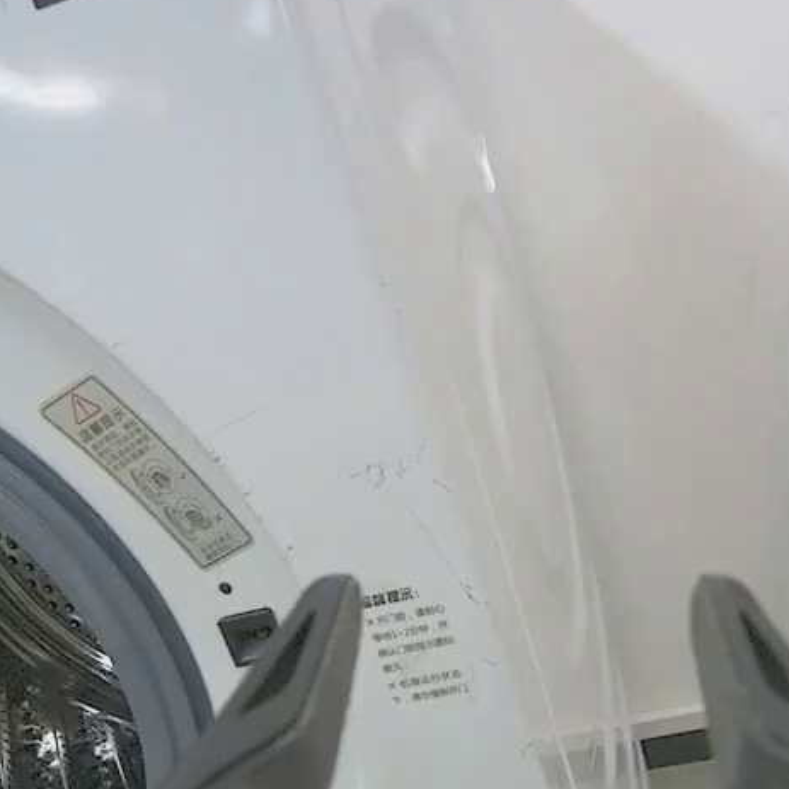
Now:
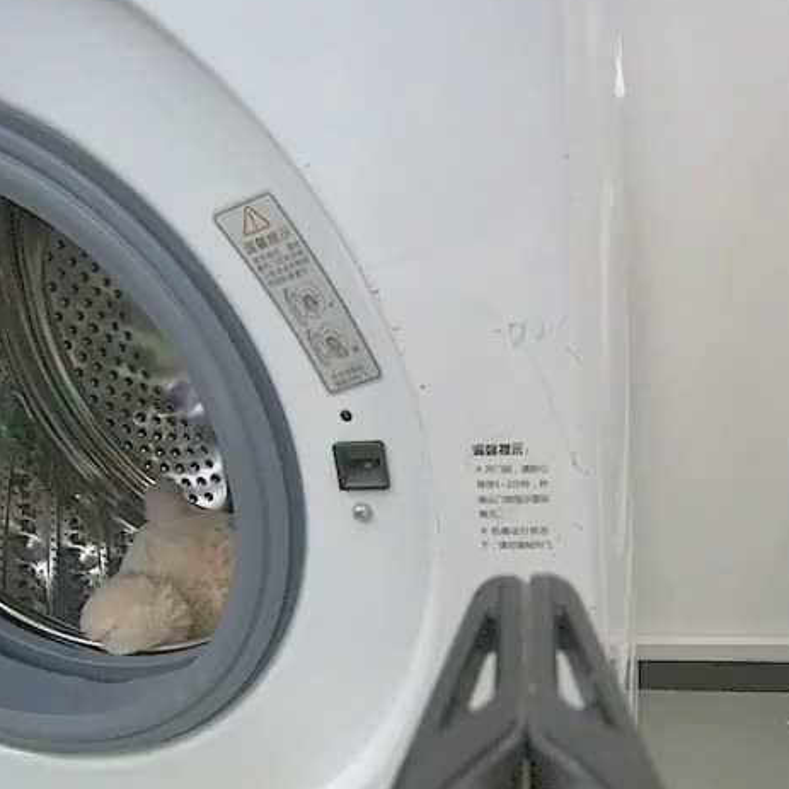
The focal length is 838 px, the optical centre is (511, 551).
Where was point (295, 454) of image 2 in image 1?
[182, 636]
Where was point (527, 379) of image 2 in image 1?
[399, 517]
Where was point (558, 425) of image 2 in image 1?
[443, 560]
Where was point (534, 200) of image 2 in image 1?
[360, 333]
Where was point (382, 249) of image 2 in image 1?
[214, 413]
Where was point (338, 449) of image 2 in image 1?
[224, 624]
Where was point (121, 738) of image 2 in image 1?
out of view
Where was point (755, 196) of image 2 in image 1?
[652, 258]
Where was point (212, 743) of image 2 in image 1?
out of view
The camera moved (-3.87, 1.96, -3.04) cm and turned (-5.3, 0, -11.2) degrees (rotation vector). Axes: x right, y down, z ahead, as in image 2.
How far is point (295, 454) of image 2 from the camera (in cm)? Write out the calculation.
In image 1: (182, 636)
Lens distortion: small
With the camera's turn undone = (182, 636) rotated by (5.3, 0, 11.2) degrees = (180, 493)
Shift in x = 180 - 295 = -115 px
Pixels from centre = 180 - 511 = -331 px
Depth = (focal length × move right - pixels from centre × move ahead) / shift = (838 × (-3.87) - (-331) × (-3.04)) / (-115) = (-3243.06 - 1006.24) / (-115) = -4249.3 / (-115) = 37.0 cm
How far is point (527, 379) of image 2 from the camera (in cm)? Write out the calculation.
In image 1: (399, 517)
Lens distortion: small
With the camera's turn undone = (399, 517) rotated by (5.3, 0, 11.2) degrees = (414, 418)
Shift in x = 414 - 527 = -113 px
Pixels from centre = 414 - 511 = -97 px
Depth = (focal length × move right - pixels from centre × move ahead) / shift = (838 × (-3.87) - (-97) × (-3.04)) / (-113) = (-3243.06 - 294.88) / (-113) = -3537.94 / (-113) = 31.3 cm
